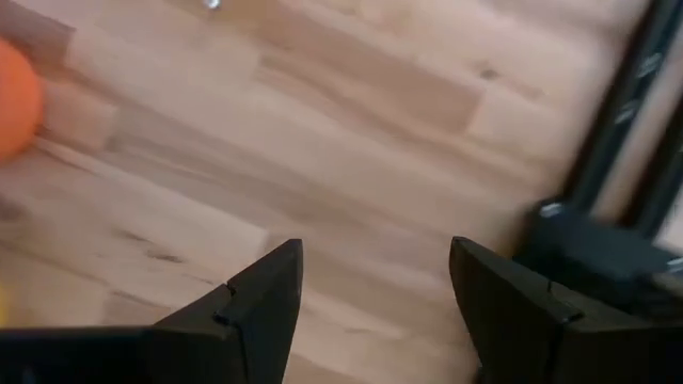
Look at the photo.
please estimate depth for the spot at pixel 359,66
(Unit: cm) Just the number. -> 26.4
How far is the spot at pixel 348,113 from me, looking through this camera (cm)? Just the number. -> 26.7
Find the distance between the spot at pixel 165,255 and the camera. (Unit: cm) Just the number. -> 27.7
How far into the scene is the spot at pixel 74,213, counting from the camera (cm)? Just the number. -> 27.4
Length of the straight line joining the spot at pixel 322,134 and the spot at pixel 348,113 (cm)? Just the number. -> 2.6
